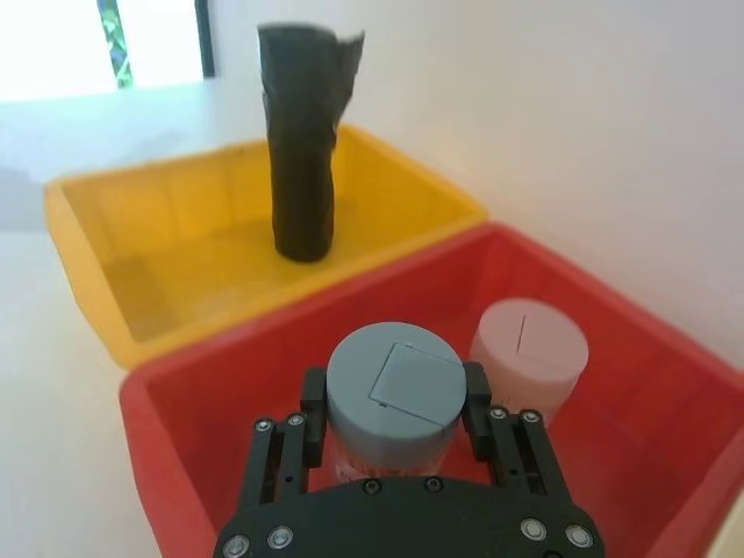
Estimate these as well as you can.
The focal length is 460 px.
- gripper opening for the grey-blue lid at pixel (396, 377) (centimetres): 4.6
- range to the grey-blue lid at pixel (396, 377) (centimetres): 15.9
